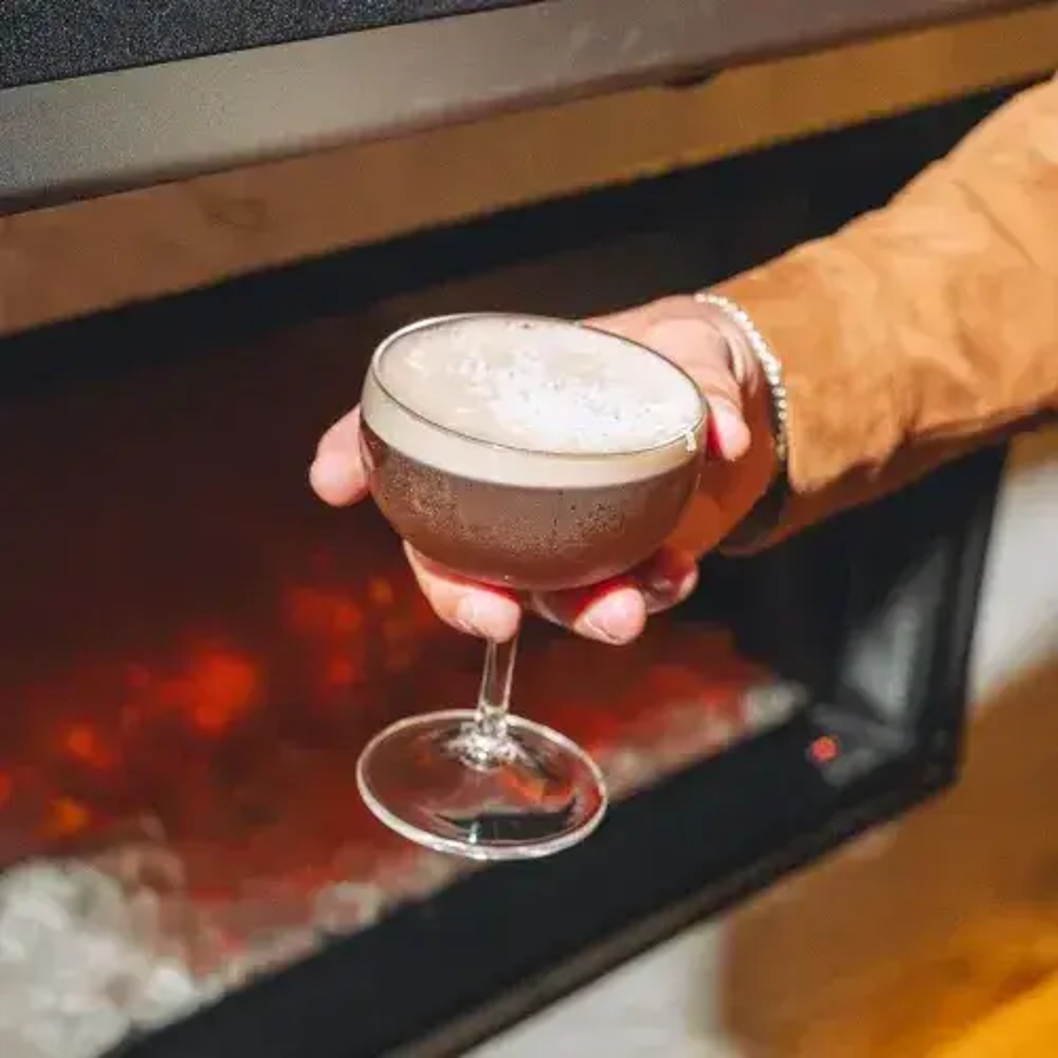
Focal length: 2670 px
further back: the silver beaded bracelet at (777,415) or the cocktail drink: The silver beaded bracelet.
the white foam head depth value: 70 cm.
